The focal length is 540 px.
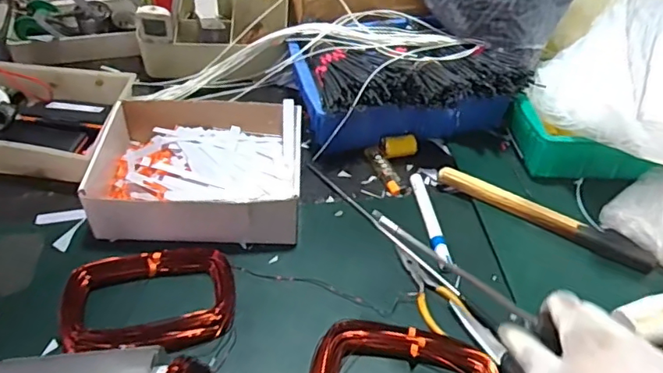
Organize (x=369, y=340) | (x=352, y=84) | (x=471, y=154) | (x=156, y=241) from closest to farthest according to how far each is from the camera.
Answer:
(x=369, y=340)
(x=156, y=241)
(x=352, y=84)
(x=471, y=154)

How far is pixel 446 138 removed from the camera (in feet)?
2.659

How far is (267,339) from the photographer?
575 mm

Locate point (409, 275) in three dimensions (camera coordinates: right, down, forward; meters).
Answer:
(0.089, 0.102, 0.632)

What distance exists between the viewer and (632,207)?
702mm

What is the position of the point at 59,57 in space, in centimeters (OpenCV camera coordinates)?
(-46.7, -22.2, 89.2)

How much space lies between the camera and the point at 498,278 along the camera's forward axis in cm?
64.0

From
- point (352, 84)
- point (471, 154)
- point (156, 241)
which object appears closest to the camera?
point (156, 241)

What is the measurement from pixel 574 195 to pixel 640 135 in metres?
0.140

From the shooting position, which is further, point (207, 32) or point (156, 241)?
point (207, 32)

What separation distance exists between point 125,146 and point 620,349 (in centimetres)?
60.8

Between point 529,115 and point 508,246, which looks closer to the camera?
point 508,246

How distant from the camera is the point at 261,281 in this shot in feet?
2.024

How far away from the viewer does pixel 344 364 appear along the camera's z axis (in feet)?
1.835

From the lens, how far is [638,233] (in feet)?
2.258

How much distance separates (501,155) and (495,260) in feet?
0.646

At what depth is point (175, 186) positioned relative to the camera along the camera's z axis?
2.143 ft

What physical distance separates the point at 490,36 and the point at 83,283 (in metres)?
0.610

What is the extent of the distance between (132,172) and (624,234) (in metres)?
0.624

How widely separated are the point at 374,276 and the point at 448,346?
0.119 metres

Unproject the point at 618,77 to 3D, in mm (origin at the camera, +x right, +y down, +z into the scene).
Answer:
(331, -127, 632)

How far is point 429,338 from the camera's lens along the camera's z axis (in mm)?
561
